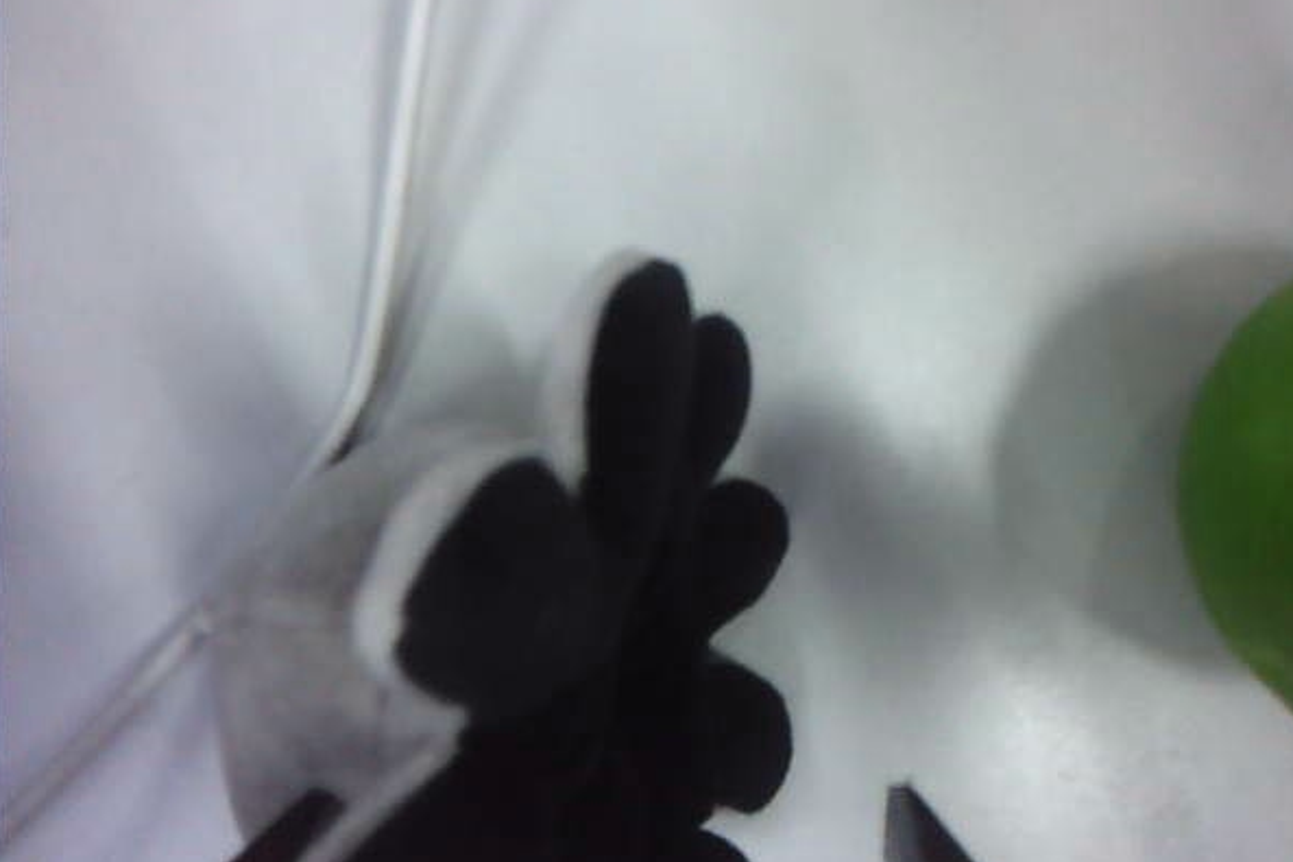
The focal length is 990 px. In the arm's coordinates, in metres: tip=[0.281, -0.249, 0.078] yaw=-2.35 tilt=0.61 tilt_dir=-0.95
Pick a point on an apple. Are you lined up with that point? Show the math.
Apple: at (1285, 455)
Spot straight below the gripper: (608, 743)
Gap right in the picture ≈ 0.080 m
Gap up in the picture ≈ 0.036 m
Picture right, in the arm's axes = (cos(yaw), sin(yaw)) = (cos(-2.35), sin(-2.35)) = (-0.703, -0.711)
Picture up, in the arm's axes = (-sin(yaw), cos(yaw)) = (0.711, -0.703)
Move = gap right × picture right + gap up × picture up = 0.080 × (-0.703, -0.711) + 0.036 × (0.711, -0.703) = (-0.031, -0.082) m
New position = tip + move = (0.281, -0.249) + (-0.031, -0.082) = (0.250, -0.331) m
Distance to move = √((-0.031)² + (-0.082)²) = 0.088 m
Lined up (within 0.02 m)? 0.088 ≥ 0.02, so no
